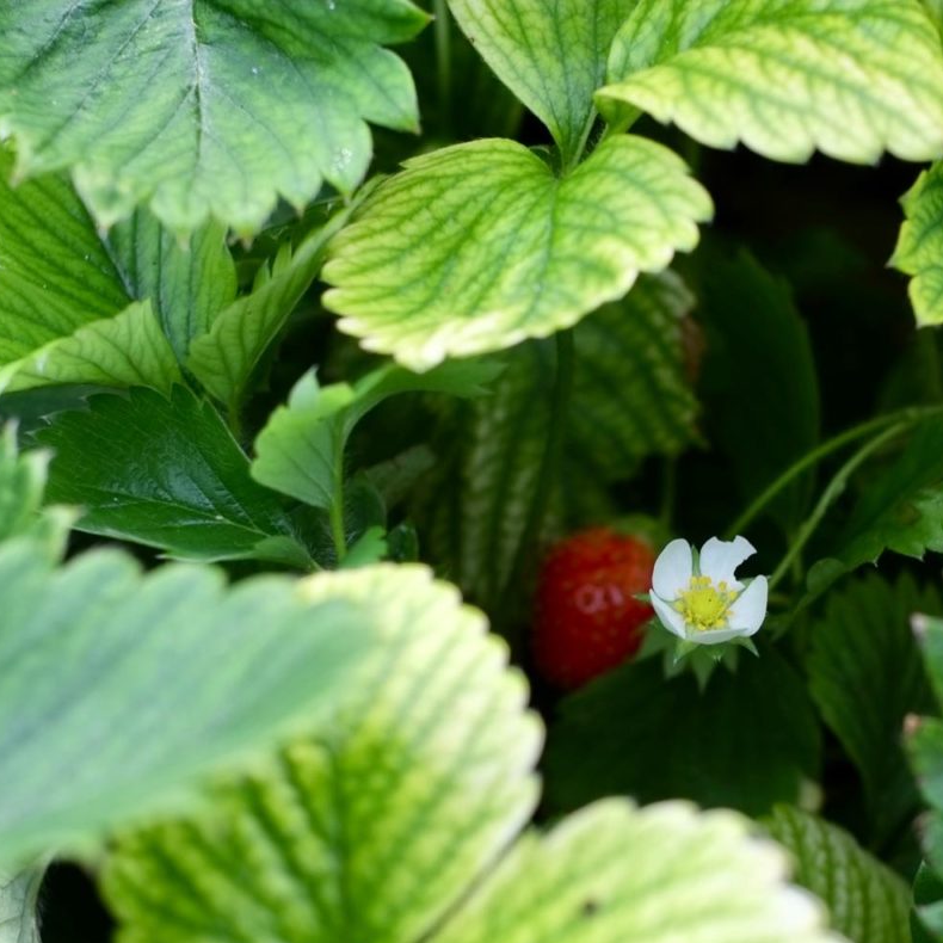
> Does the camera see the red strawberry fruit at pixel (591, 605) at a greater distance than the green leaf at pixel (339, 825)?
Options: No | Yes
Yes
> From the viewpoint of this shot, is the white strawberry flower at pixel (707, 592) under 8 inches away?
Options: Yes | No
No
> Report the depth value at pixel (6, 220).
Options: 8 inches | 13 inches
13 inches
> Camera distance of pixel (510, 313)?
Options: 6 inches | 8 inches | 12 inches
12 inches
